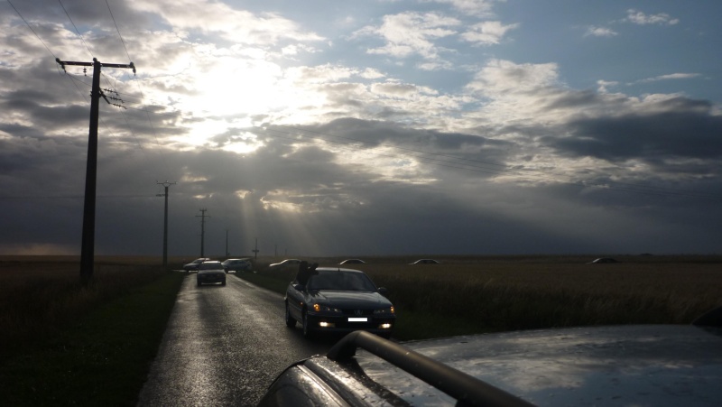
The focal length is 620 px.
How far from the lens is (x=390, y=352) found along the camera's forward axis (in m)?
2.22

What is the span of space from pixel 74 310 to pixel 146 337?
5.03 metres

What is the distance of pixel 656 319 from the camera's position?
15.2 meters

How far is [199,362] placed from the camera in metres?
10.8

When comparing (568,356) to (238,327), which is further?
(238,327)

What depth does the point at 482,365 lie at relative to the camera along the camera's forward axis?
7.42 feet

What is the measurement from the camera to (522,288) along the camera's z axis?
2019 cm

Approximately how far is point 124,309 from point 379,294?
10.1m

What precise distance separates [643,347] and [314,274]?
44.1 ft

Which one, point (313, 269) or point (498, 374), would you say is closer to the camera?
point (498, 374)

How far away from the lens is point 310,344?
13.0 metres

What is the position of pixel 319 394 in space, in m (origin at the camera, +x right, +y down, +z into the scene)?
(-0.16, 0.73, 2.35)

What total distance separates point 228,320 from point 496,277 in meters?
21.6

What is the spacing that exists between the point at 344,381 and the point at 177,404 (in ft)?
19.7

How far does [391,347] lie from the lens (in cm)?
228

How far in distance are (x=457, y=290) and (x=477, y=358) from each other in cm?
1774

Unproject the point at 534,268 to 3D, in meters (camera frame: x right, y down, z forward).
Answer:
(16.03, 5.99, 56.78)

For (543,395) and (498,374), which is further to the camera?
(498,374)

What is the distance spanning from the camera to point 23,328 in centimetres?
1335

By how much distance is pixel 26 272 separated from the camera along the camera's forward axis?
5959cm

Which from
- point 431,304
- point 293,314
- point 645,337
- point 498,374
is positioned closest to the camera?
point 498,374

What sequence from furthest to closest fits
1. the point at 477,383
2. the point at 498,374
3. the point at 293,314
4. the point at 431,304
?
the point at 431,304 > the point at 293,314 > the point at 498,374 > the point at 477,383

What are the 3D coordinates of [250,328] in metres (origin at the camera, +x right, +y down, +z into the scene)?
(-2.85, 3.23, 15.86)
